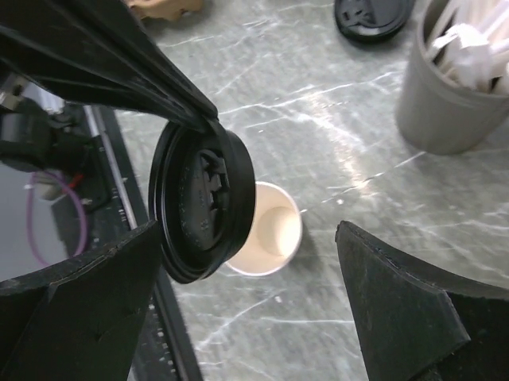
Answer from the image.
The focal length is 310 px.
1. The gripper needs to line up with the lid at (363, 20); what side-to-side move does that take? Report lengths in mm. Answer in JSON. Use signs: + is right.
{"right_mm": 127}
2. How far to the side of the end effector does the cup at (273, 242) lie? Report lengths in mm. Answer in JSON. Positive means right.
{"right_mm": 20}
3. what's the forward distance to the lid at (363, 20) from the fingertips along the tool axis
Report lengths in mm. Answer in JSON.
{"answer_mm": 319}
